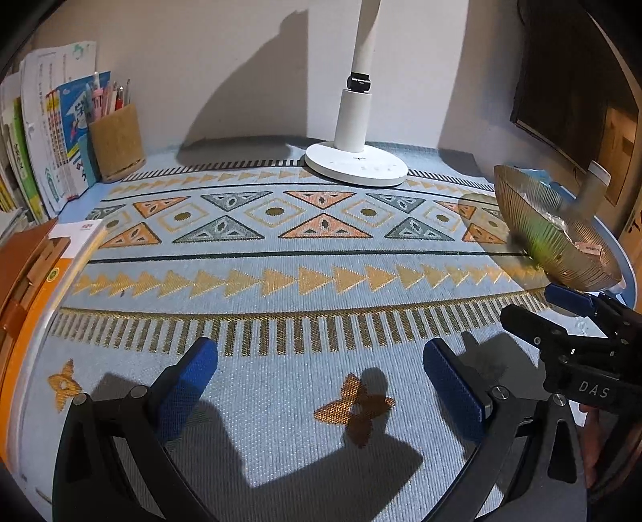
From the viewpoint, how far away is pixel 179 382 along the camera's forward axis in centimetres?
7.3

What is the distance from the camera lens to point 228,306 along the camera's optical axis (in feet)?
0.504

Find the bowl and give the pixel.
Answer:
(533, 217)

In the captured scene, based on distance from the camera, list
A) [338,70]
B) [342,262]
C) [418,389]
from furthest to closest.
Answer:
[338,70]
[342,262]
[418,389]

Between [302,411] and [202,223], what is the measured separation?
0.619 feet

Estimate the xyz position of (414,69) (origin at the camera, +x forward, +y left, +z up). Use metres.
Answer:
(0.307, -0.172, 0.354)

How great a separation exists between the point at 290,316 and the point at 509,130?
627mm

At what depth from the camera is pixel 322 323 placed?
0.153 meters

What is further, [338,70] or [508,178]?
[338,70]

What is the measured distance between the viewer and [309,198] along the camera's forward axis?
0.262 meters

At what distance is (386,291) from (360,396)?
8.2 centimetres

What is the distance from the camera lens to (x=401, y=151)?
0.419 meters

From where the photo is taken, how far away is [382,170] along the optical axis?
0.306 meters

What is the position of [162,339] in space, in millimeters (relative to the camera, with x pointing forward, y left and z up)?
(129, 98, -45)

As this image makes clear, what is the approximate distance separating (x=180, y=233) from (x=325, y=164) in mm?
197

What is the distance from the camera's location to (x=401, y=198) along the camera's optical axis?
0.289 m

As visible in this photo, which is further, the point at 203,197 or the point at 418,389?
the point at 203,197

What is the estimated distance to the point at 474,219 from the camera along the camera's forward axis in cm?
28.1
